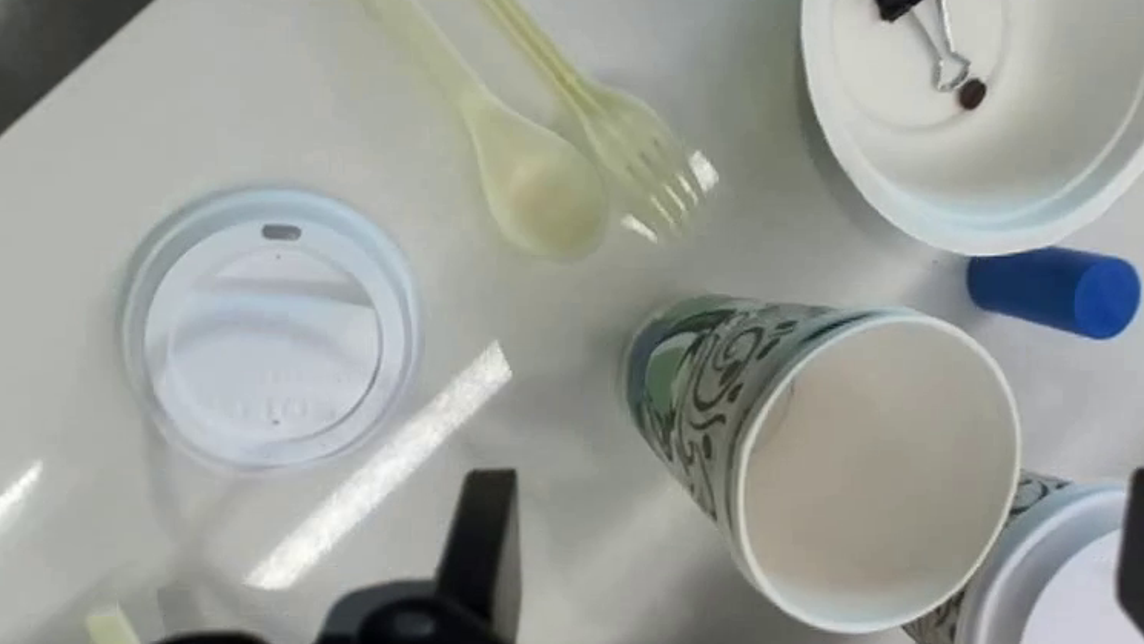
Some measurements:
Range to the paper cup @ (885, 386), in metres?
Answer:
0.308 metres
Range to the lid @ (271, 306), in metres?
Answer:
0.337 metres
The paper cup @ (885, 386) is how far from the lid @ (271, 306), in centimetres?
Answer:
18.1 centimetres
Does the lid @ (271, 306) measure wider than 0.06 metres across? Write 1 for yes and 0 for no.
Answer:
1
